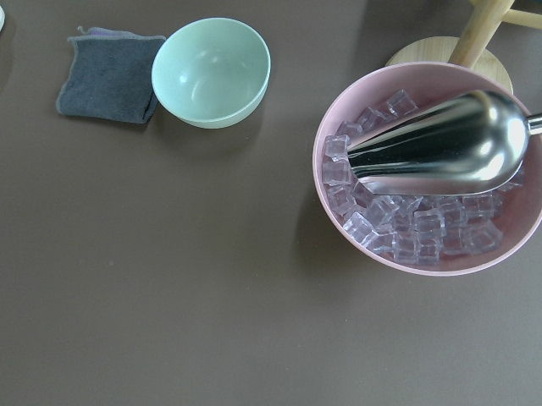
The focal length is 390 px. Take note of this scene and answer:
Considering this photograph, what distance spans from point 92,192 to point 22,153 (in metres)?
0.114

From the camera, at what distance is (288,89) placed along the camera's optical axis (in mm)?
480

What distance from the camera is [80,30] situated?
53.3 cm

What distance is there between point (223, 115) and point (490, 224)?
303mm

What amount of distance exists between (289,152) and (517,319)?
0.951 feet

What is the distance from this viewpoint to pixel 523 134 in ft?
1.049

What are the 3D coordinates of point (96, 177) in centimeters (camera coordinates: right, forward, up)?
(-21.1, 47.2, 3.0)

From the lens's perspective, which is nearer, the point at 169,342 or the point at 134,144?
the point at 169,342

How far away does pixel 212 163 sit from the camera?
0.462m

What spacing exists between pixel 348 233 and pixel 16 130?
17.51 inches

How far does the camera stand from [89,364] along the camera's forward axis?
0.410m

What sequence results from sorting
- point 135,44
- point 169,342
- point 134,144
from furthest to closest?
point 135,44
point 134,144
point 169,342

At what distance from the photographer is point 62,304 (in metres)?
0.431

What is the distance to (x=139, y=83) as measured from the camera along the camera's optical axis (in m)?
0.494

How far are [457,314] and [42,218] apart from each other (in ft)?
1.546

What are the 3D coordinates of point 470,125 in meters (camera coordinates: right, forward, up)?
(0.164, 0.324, 0.063)

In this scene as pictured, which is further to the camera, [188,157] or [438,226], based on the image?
[188,157]

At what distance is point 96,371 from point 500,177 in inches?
16.98

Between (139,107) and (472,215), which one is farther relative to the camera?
(139,107)

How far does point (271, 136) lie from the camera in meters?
0.465

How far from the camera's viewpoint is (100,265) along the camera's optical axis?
44.0cm

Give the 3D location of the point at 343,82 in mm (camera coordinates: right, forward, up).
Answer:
(87, 476, 145)

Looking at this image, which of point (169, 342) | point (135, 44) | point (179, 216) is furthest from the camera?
point (135, 44)
